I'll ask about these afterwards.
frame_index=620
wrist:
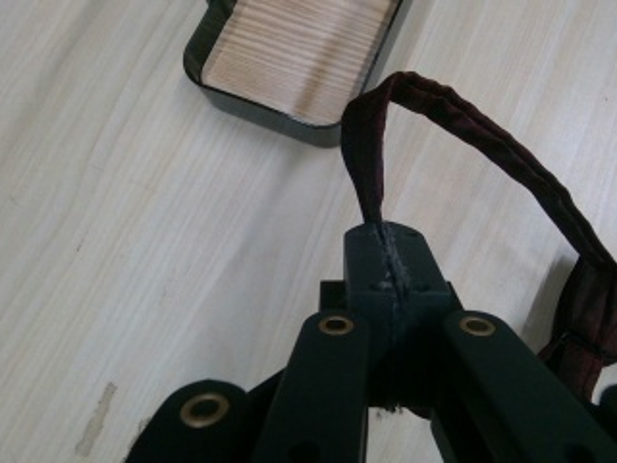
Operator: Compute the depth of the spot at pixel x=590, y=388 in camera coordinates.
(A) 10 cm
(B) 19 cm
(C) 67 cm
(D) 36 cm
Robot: (B)
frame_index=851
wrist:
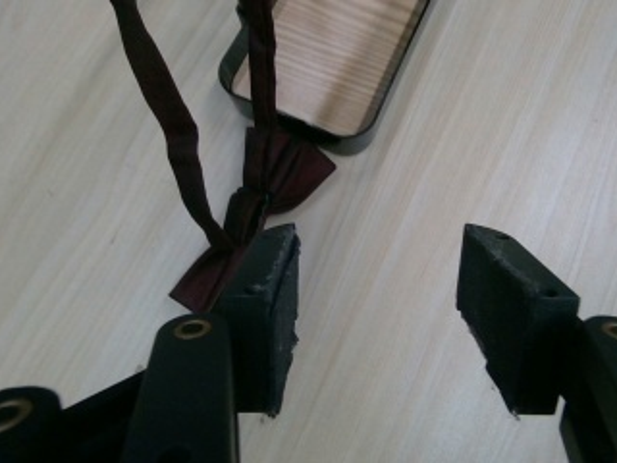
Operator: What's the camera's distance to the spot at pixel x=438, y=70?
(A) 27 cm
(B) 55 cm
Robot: (A)
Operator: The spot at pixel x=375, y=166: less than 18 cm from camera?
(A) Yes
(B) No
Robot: (B)
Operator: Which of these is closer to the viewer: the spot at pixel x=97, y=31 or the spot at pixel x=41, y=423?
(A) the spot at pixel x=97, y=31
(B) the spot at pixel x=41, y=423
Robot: (B)
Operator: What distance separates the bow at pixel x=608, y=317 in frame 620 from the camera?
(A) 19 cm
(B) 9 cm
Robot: (A)
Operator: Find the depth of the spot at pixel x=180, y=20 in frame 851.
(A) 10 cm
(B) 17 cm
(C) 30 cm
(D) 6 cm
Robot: (C)
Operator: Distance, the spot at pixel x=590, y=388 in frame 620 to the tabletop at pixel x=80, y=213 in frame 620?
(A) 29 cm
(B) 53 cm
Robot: (A)
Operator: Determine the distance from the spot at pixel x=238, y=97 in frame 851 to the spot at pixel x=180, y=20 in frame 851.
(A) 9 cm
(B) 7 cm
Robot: (A)
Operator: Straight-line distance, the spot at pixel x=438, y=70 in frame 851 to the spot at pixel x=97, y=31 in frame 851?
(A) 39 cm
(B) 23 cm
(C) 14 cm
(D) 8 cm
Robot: (B)
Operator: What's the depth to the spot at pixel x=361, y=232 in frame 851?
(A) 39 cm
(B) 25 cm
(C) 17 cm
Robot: (B)
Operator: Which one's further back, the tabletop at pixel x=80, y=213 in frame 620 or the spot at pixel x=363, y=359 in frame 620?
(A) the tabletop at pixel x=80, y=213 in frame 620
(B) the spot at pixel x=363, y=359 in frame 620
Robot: (A)
